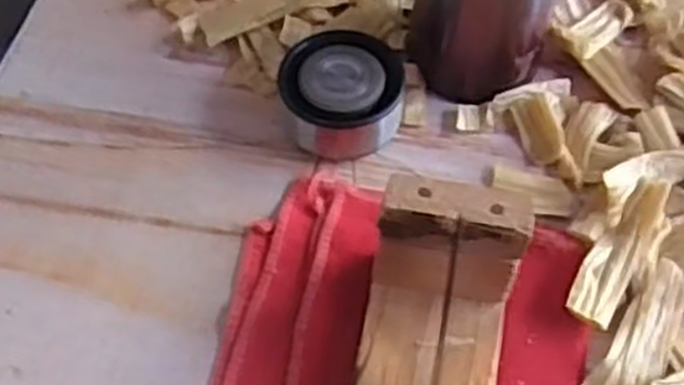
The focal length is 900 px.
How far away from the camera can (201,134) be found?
493 millimetres

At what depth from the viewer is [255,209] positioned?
461mm

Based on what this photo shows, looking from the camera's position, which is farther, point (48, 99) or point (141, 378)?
point (48, 99)

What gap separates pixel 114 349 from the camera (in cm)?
42.1

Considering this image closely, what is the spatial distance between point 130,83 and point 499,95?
0.21 meters

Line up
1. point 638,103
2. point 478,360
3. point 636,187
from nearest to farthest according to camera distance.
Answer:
point 478,360 → point 636,187 → point 638,103

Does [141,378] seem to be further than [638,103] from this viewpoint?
No

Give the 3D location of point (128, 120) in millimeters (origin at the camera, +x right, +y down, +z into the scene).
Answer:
(-118, -40, 497)

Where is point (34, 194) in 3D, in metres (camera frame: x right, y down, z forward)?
(-0.160, 0.001, 0.467)

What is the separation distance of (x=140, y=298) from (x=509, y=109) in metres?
0.22

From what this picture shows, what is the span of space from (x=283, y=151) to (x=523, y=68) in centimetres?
13.8

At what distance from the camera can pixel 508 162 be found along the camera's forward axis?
0.48m

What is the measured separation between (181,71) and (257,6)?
6.0 cm

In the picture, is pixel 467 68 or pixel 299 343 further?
pixel 467 68

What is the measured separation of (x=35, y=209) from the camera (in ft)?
1.51

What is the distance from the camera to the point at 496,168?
1.555ft

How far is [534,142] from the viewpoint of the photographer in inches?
18.99

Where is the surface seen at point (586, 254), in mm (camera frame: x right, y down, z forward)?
(116, 29, 430)

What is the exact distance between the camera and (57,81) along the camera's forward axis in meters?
0.51

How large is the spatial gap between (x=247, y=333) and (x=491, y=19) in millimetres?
203

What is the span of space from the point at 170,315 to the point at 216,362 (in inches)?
1.43

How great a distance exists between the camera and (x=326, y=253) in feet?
1.44

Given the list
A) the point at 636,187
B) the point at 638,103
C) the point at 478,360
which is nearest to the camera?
the point at 478,360
